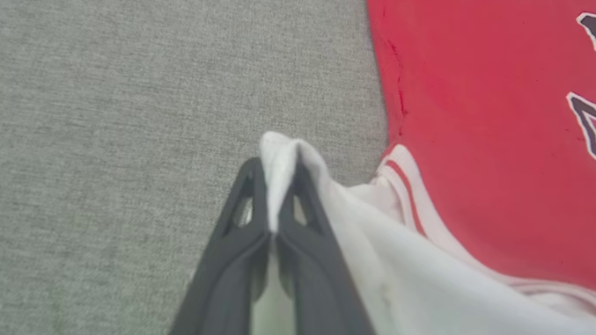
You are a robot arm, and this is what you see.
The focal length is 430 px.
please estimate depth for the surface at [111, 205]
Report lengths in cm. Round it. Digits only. 14
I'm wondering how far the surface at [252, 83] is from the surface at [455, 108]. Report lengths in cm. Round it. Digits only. 9
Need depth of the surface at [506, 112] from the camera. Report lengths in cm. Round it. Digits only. 20
